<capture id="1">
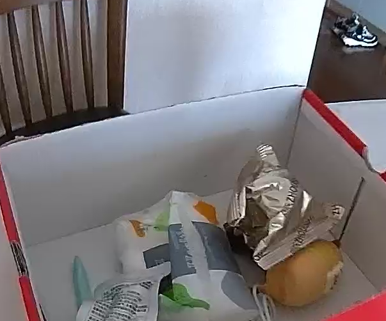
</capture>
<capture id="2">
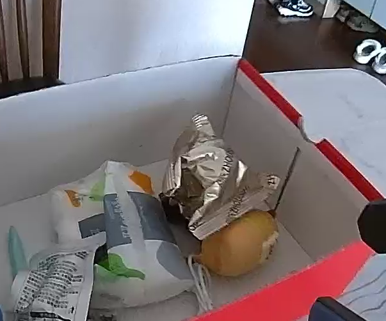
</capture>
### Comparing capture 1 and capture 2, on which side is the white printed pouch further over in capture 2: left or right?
left

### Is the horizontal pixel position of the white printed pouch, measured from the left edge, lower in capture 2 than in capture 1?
yes

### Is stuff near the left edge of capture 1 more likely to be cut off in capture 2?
yes

